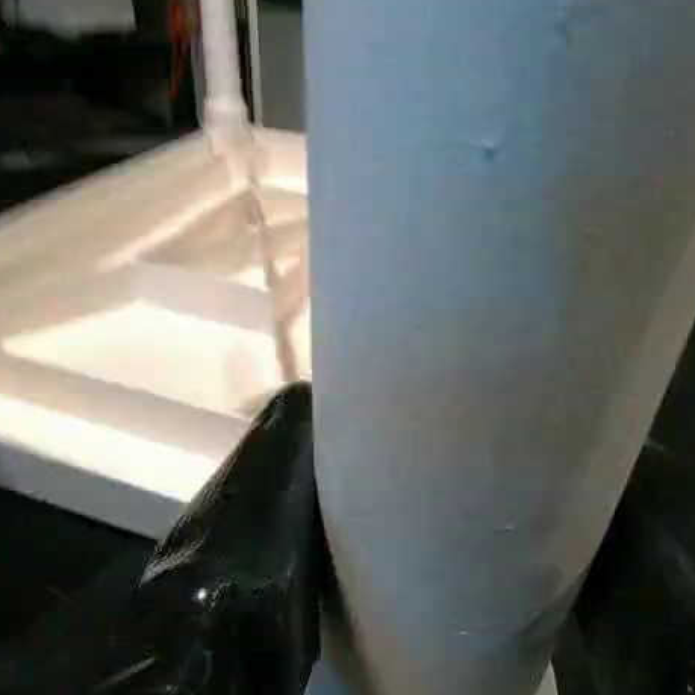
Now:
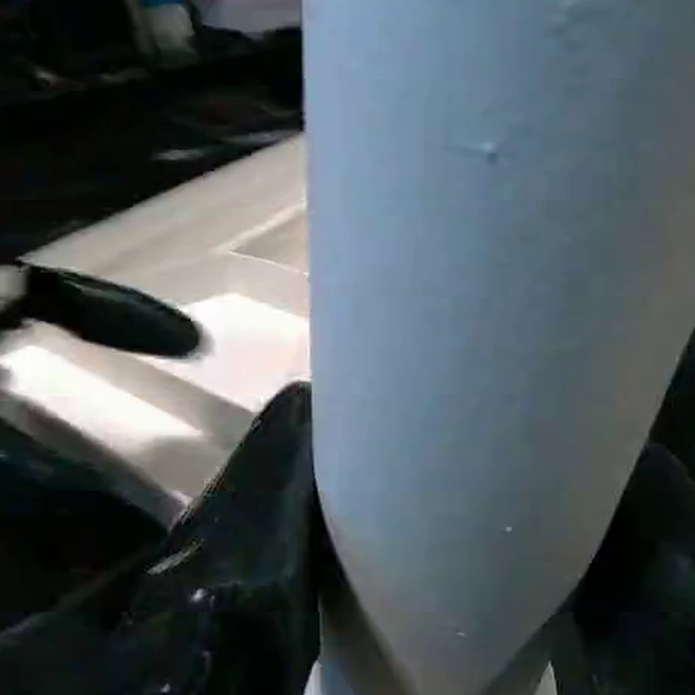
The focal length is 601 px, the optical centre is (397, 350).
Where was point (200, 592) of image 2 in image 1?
on the gripper
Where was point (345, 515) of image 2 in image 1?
on the gripper
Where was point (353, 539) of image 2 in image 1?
on the gripper
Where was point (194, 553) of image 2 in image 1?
on the gripper
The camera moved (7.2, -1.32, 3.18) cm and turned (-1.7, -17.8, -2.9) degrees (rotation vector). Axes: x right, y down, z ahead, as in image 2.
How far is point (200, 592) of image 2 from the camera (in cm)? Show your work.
In image 1: it moves with the camera, so can't triangulate
Estimated depth ~ 5.5 cm
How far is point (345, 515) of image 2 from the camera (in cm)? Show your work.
In image 1: it moves with the camera, so can't triangulate
Estimated depth ~ 6.8 cm
